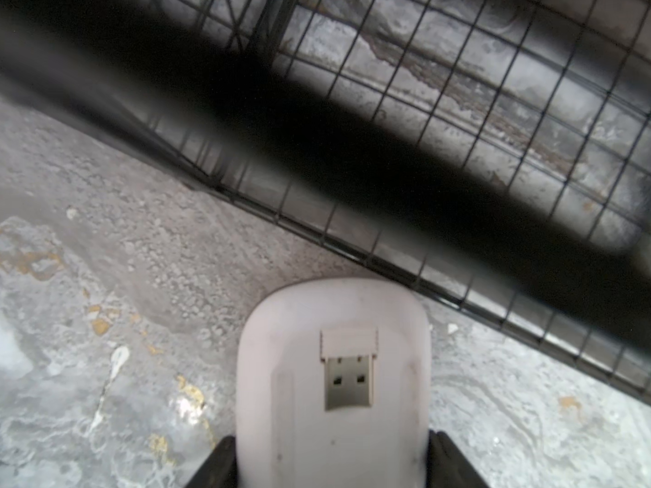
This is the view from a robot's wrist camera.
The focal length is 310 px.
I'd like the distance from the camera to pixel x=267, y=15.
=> 9.2 centimetres
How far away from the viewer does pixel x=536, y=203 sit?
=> 9.7 centimetres
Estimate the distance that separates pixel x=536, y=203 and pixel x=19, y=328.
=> 16.2 centimetres
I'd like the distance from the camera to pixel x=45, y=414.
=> 9.4 centimetres
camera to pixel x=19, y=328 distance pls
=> 9.2 centimetres
